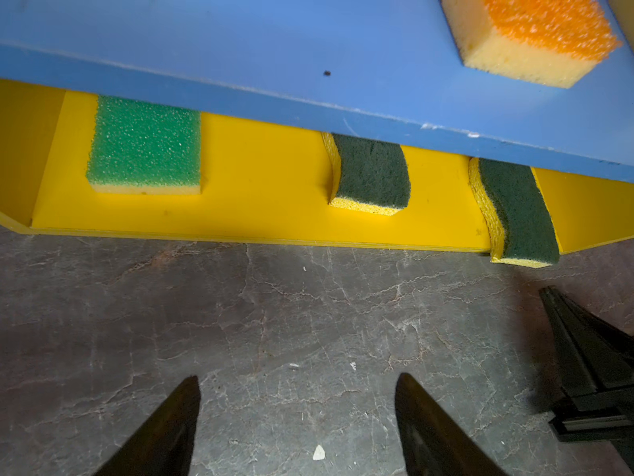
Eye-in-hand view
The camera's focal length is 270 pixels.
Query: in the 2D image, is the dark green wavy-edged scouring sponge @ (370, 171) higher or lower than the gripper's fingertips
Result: higher
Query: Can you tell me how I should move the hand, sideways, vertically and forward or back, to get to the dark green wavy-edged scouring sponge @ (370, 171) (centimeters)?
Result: right by 6.2 cm; up by 3.1 cm; forward by 16.5 cm
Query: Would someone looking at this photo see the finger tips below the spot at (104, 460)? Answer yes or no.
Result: no
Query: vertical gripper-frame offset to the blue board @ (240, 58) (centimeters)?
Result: up by 9.7 cm
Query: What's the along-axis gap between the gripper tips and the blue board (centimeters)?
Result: 3.8 cm
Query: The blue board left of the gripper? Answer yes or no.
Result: yes
